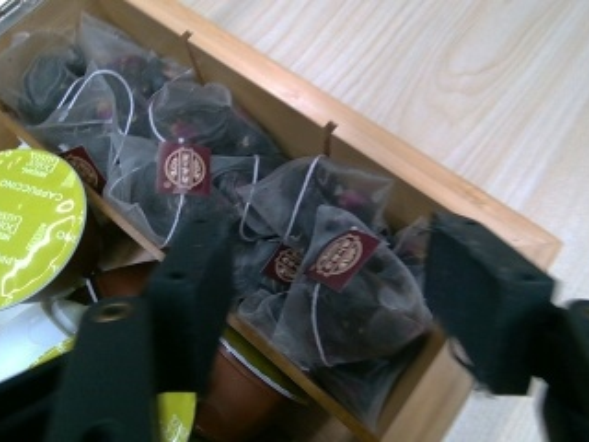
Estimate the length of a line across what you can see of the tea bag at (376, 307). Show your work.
Real span ~ 4.5 cm
Edges: (296, 278), (427, 326)
Apparent span = sqrt((427 - 296)**2 + (326 - 278)**2) = 140 px
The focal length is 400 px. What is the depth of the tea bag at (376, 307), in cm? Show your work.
Depth = focal length * real span / apparent span = 400 * 4.5 / 140 = 12.9 cm
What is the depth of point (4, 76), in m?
0.16
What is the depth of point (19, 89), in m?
0.16
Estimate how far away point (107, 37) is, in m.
0.17
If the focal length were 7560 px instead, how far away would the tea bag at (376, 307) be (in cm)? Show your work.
Depth = focal length * real span / apparent span = 7560 * 4.5 / 140 = 243.0 cm
